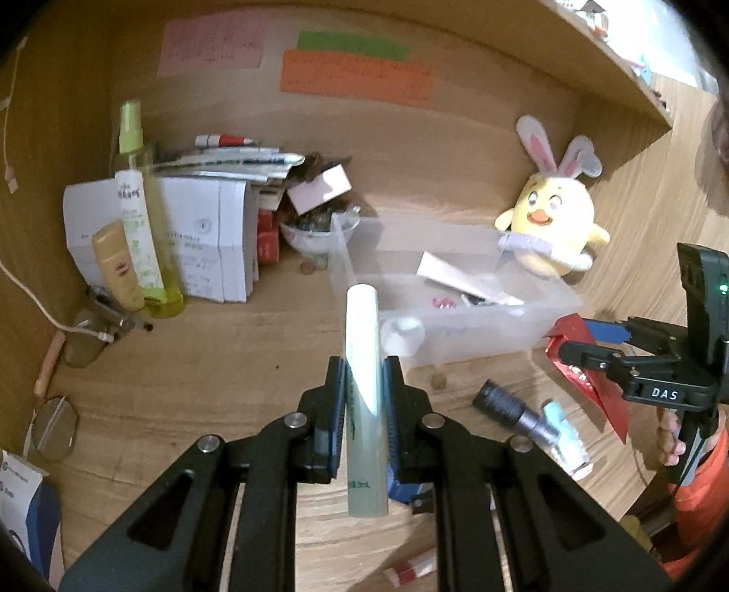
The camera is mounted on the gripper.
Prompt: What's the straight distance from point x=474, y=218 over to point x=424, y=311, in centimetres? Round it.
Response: 35

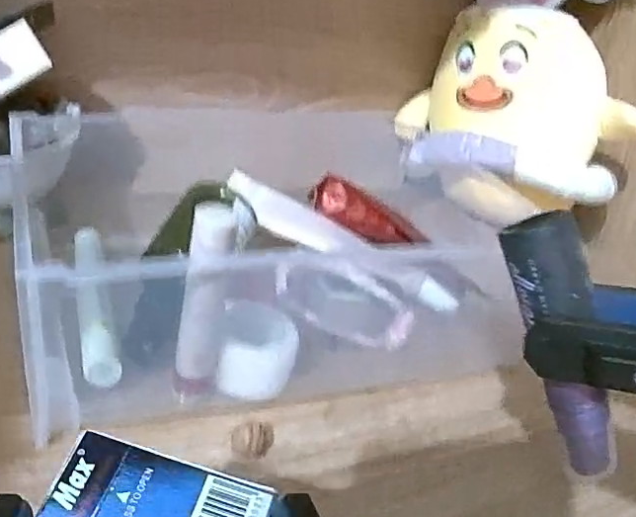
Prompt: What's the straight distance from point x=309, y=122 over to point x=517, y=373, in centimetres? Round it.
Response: 19

